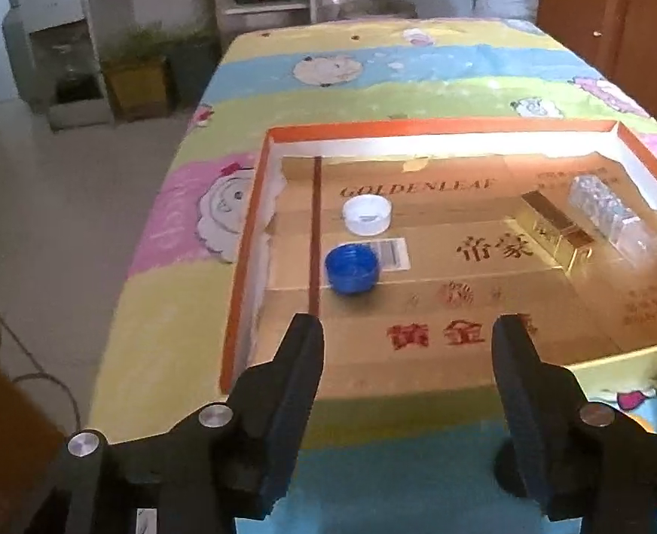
Out of the spot at [527, 413] and the spot at [125, 224], closest to the camera is the spot at [527, 413].
The depth of the spot at [174, 346] is 9.9 inches.
Along the depth axis, the spot at [301, 233] lies beyond the spot at [637, 309] by 3.3 inches.
